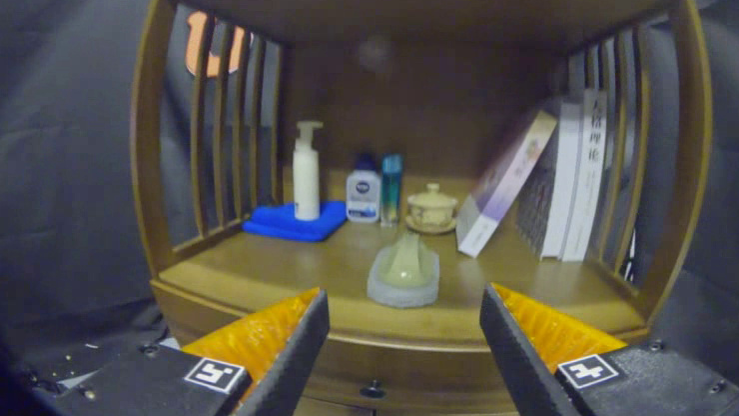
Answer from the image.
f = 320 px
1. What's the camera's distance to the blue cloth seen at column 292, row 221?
Somewhere near 486 mm.
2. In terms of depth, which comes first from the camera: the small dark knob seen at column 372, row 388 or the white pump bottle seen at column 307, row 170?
The small dark knob is the nearer one.
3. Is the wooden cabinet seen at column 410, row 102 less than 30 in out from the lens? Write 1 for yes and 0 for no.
1
